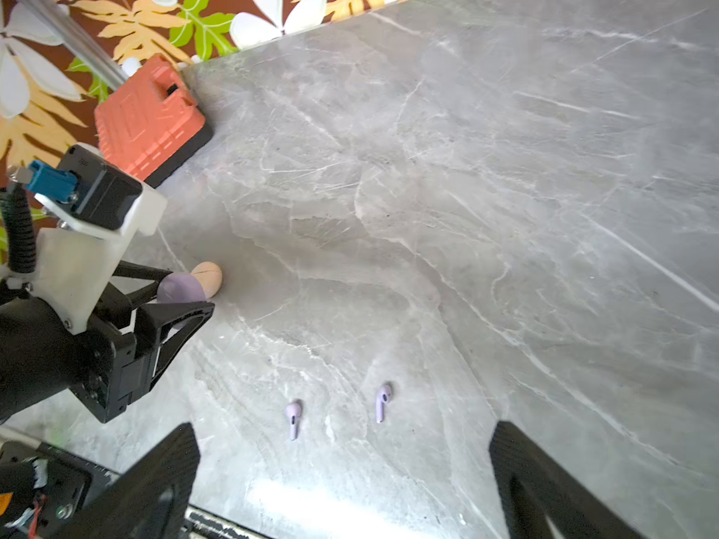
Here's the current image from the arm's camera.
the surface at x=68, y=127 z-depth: 64.4 centimetres
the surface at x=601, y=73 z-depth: 35.7 centimetres
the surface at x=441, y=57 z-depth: 43.8 centimetres
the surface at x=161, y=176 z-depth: 51.9 centimetres
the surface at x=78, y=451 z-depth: 38.2 centimetres
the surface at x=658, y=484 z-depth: 23.1 centimetres
